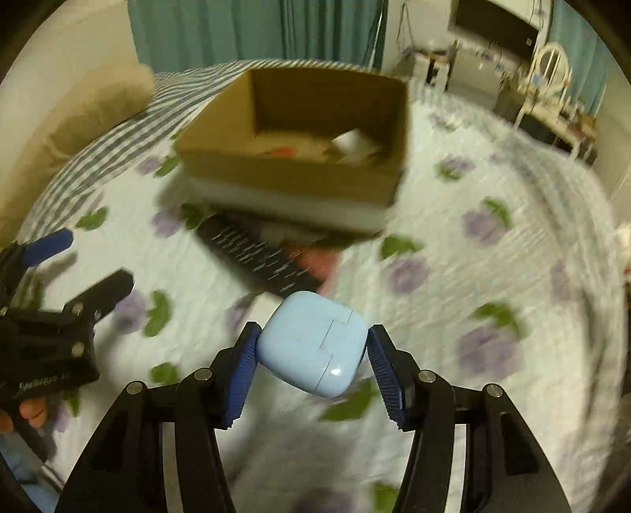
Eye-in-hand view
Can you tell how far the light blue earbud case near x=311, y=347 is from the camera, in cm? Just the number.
10.0

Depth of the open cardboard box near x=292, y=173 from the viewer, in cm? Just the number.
19.3

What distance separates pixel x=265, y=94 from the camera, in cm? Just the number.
29.3

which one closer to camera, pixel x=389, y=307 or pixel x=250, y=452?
pixel x=250, y=452

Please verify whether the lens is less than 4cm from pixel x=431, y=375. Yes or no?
No

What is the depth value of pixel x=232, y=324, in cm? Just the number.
21.2

